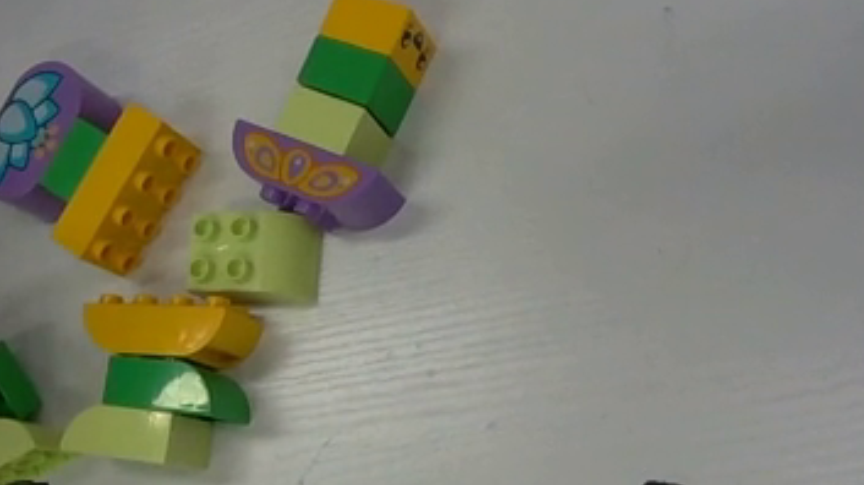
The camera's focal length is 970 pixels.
1. The purple brick near (312,182) is fixed in place; which horizontal direction should the yellow lego near (143,165) be shifted to reach it?
right
2. Do you think the purple brick near (312,182) is too wide for the gripper fingers if they open to 0.012 m? Yes or no?
yes
3. In the robot's view, is the yellow lego near (143,165) narrower than 0.048 m? Yes or no?
yes
